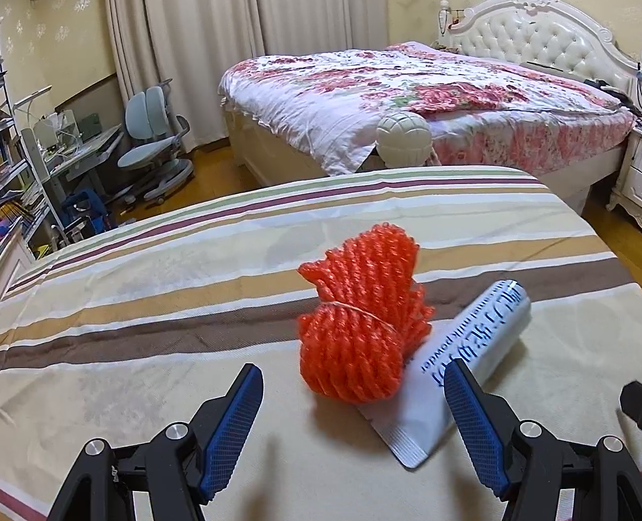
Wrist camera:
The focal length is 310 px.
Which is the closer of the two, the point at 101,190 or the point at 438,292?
I'd say the point at 438,292.

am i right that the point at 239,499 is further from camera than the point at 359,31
no

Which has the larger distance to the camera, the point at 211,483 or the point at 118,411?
It's the point at 118,411.

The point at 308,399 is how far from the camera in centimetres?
13.6 cm from the camera.

